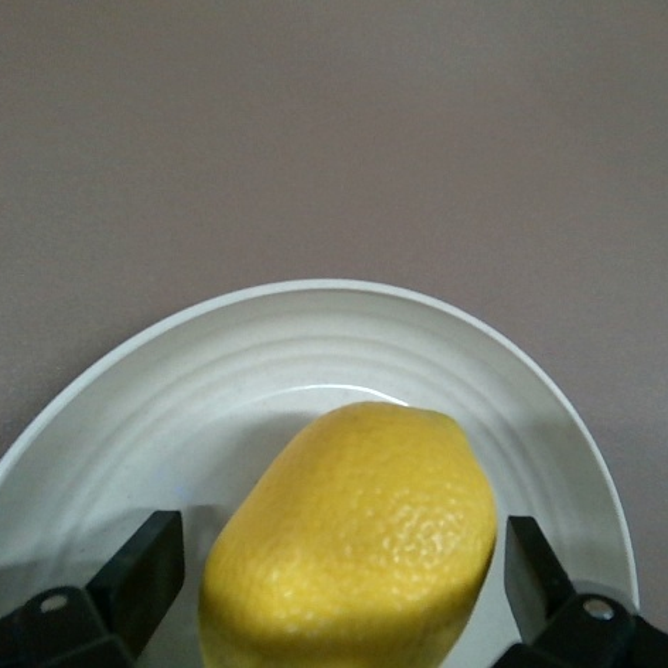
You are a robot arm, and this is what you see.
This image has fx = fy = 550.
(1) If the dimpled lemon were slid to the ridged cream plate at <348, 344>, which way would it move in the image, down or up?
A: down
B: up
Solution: B
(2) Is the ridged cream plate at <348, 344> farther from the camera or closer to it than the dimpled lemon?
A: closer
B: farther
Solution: B
